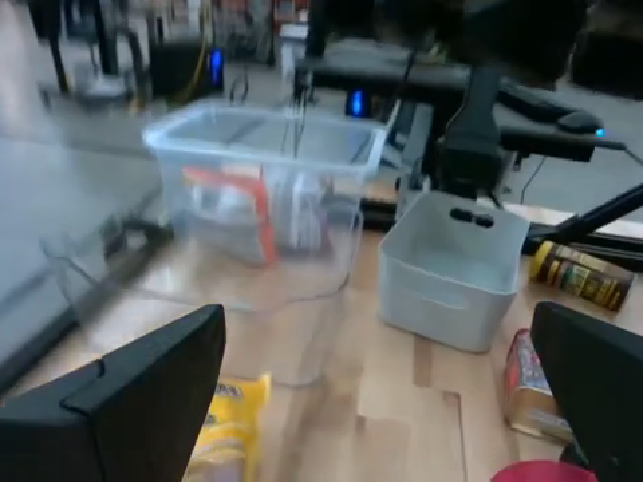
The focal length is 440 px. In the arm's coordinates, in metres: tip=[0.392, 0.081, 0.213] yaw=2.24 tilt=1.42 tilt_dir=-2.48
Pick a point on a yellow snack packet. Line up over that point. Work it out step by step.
Yellow snack packet: at (225, 455)
Where the gripper would land: below the picture
Error right in the picture ≈ -0.072 m
Error up in the picture ≈ 0.086 m
Picture right, in the arm's axes = (cos(yaw), sin(yaw)) = (cos(2.24), sin(2.24)) = (-0.620, 0.784)
Picture up, in the arm's axes = (-sin(yaw), cos(yaw)) = (-0.784, -0.620)
Move = error right × picture right + error up × picture up = -0.072 × (-0.620, 0.784) + 0.086 × (-0.784, -0.620) = (-0.023, -0.110) m
Target = tip + move = (0.392, 0.081) + (-0.023, -0.110) = (0.369, -0.029) m
Length of the move = √((-0.023)² + (-0.110)²) = 0.112 m
Lined up before moving (within 0.02 m)? 0.112 ≥ 0.02, so no
